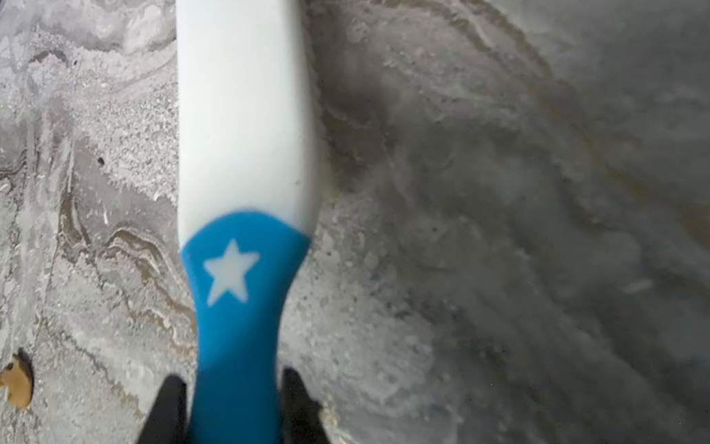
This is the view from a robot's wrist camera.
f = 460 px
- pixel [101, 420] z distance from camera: 17.2 cm.
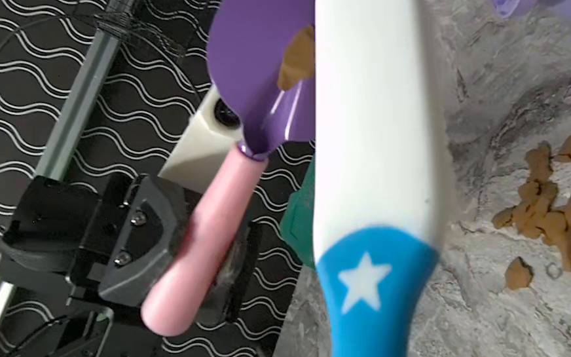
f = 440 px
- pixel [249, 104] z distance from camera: 19.1 cm.
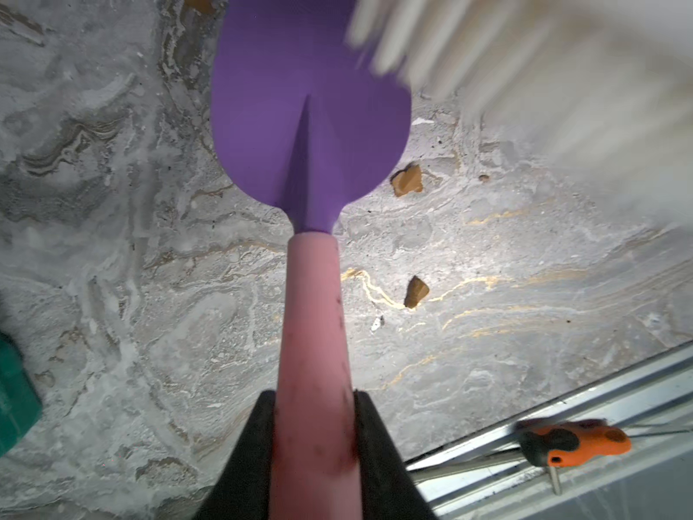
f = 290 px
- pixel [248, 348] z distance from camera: 23.2 cm.
